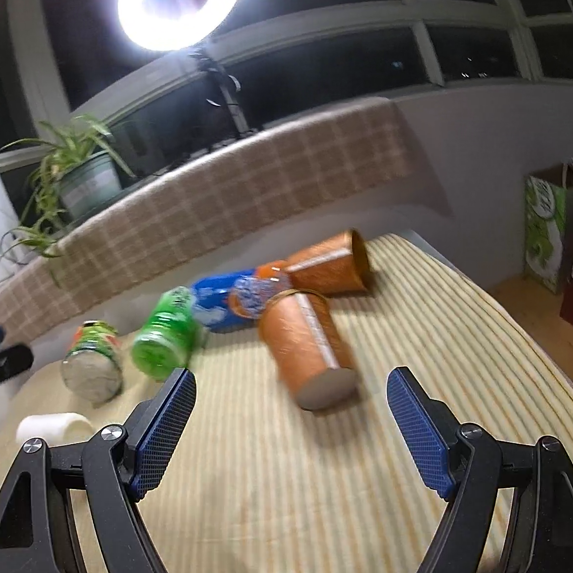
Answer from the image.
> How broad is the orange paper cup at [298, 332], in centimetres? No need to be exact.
5 centimetres.
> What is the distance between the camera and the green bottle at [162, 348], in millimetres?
288 millimetres.
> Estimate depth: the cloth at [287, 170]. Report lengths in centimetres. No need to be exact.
39 centimetres.
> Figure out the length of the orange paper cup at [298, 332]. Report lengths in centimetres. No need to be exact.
10 centimetres.
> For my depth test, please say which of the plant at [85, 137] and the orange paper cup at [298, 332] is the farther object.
The plant.
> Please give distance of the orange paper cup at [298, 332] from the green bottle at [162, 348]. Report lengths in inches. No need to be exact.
6 inches.
